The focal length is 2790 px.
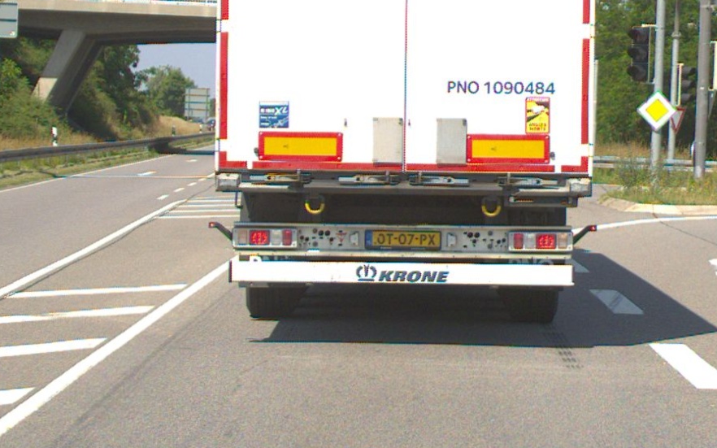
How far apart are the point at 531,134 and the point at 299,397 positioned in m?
4.03

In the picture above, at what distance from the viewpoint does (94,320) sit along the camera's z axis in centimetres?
2091

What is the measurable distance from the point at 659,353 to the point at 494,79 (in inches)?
84.8

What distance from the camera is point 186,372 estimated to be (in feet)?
55.2

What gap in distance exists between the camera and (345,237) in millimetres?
21057

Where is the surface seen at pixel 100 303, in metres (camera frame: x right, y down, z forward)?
(-2.11, 0.65, 22.88)

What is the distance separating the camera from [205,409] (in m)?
14.9

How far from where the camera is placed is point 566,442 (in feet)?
44.6

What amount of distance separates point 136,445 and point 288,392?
2.70 meters

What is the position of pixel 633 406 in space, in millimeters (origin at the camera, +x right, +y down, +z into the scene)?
(1518, 1002, 15361)

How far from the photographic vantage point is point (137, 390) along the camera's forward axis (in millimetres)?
15474

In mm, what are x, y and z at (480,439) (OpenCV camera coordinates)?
(597, 1054, 13745)

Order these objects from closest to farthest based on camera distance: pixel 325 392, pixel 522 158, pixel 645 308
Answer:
pixel 325 392 → pixel 522 158 → pixel 645 308

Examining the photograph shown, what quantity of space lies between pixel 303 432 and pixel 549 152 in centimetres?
526

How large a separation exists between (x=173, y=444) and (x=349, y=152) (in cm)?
565

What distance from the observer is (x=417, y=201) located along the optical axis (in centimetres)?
2209

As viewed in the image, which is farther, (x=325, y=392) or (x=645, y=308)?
(x=645, y=308)

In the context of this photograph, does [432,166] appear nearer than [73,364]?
No

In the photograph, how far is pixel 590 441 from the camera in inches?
534

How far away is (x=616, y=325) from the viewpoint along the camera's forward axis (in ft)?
69.4

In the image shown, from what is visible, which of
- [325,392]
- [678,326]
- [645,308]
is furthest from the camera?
[645,308]

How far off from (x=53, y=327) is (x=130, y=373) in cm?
335

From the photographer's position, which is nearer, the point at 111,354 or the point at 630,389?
the point at 630,389
